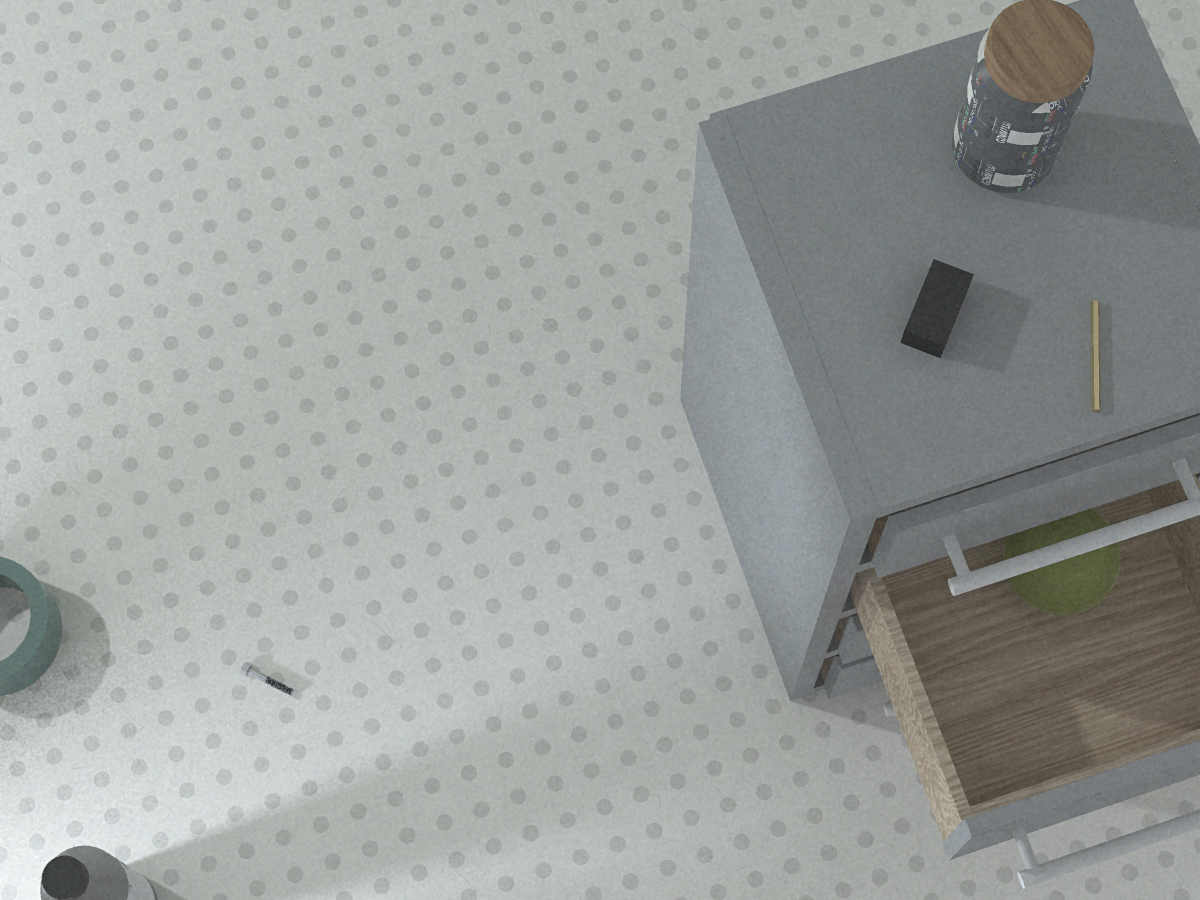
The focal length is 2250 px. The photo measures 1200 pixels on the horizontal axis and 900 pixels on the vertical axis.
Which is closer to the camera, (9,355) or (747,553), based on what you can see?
(747,553)

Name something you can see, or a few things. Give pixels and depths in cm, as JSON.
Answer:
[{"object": "bottle", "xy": [92, 877], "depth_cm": 157.7}, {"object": "jar", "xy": [1023, 95], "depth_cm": 123.4}]

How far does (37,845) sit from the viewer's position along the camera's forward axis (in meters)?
1.742

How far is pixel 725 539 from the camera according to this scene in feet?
5.945

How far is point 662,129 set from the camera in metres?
1.925

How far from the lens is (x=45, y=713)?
5.822 ft

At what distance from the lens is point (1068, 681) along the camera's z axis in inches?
59.20

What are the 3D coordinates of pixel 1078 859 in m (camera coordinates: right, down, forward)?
(0.300, 0.257, 1.413)

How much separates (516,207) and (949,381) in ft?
2.201

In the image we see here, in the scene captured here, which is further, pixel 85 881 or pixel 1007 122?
pixel 85 881

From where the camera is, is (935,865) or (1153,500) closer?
(1153,500)

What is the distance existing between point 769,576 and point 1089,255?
42.5cm

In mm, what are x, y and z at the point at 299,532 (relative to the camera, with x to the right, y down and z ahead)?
(-242, 67, 1818)

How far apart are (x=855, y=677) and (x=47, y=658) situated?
2.072ft

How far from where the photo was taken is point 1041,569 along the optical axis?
1.463m

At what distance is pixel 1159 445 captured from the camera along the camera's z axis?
4.337 feet

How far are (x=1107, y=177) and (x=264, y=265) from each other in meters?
0.795

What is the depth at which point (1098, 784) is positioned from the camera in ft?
4.536
